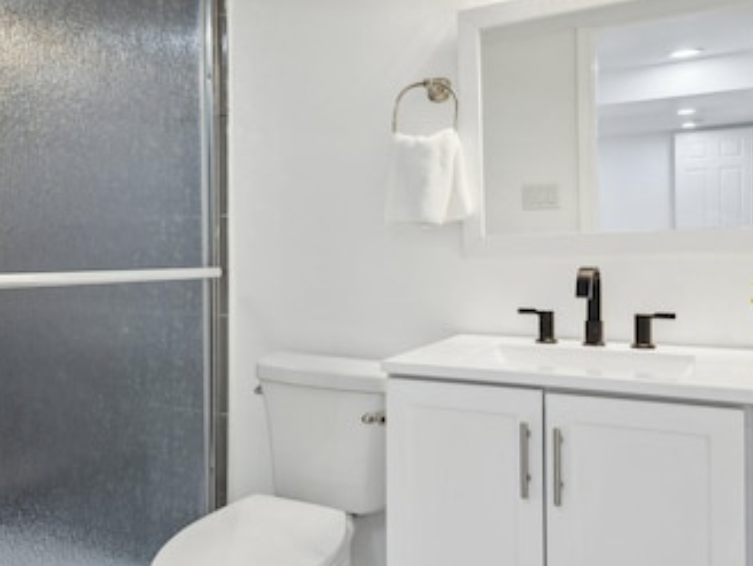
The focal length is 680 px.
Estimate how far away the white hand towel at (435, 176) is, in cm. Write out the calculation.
Opposite edges: (442, 129), (442, 225)
Actual size ~ 26.0 cm
Apparent size = 225 - 129 = 96 px
Distance from the camera = focal length * actual size / apparent size = 680 * 26.0 / 96 = 184.2 cm
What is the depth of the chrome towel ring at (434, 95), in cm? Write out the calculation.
Opposite edges: (391, 109), (458, 109)
Actual size ~ 18.9 cm
Apparent size = 458 - 391 = 67 px
Distance from the camera = focal length * actual size / apparent size = 680 * 18.9 / 67 = 191.8 cm
